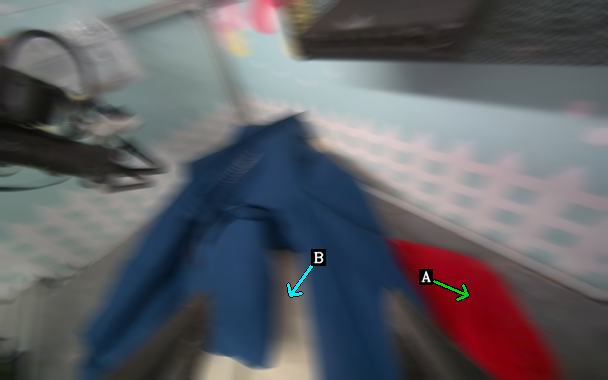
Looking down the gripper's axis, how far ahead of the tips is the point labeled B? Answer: 138 mm.
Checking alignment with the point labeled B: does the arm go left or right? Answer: Left.
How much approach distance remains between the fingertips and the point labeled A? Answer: 132 mm.
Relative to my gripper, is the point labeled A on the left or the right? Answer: Right.
